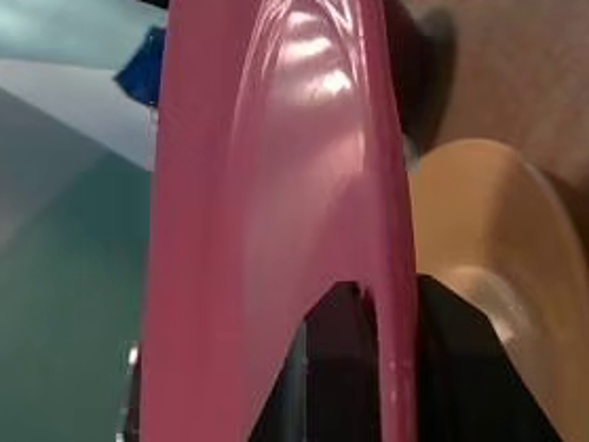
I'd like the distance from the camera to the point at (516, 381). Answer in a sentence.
It's roughly 8.0 centimeters from the lens.
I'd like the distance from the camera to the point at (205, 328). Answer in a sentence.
It's roughly 21.2 centimeters from the lens.
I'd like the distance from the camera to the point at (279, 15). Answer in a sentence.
It's roughly 17.8 centimeters from the lens.
